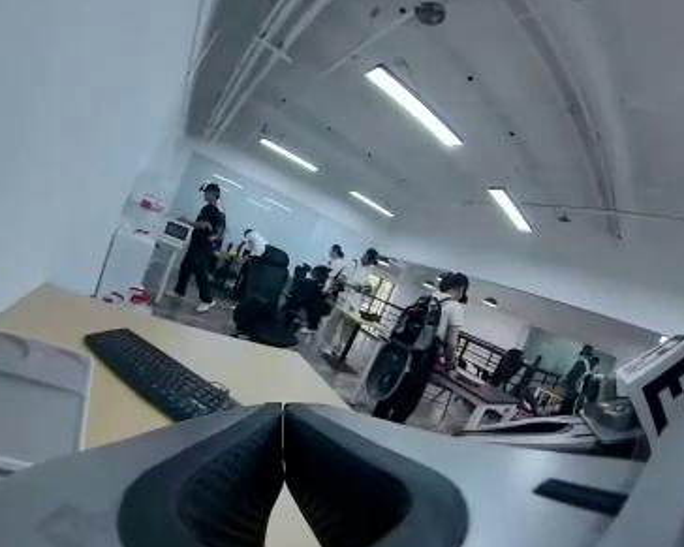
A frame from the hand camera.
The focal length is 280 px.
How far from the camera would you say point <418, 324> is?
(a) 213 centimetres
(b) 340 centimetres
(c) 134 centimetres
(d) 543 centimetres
(a) 213 centimetres
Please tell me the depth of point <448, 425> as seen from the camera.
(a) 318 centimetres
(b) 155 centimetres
(a) 318 centimetres
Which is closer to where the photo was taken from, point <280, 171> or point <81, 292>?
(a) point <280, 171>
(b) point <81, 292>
(b) point <81, 292>
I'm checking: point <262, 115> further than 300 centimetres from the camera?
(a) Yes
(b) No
(a) Yes
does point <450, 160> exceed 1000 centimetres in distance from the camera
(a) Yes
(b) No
(b) No
